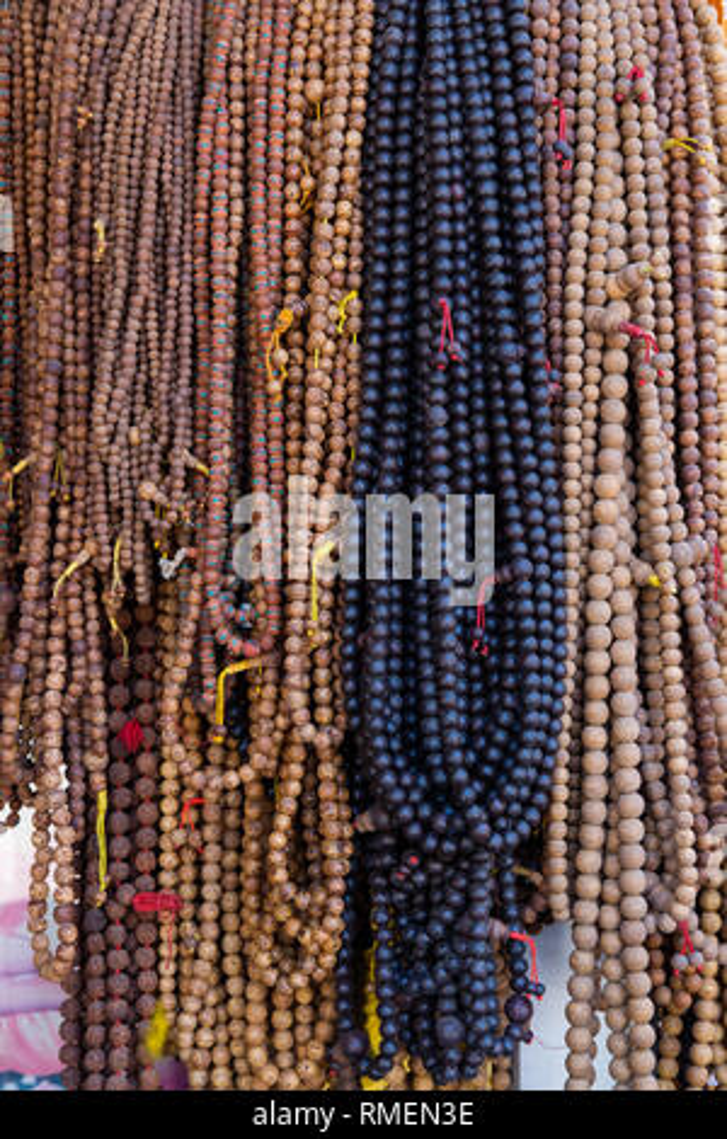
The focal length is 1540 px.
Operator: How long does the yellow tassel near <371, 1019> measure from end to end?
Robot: 0.068 m
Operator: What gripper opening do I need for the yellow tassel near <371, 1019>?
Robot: 0.007 m
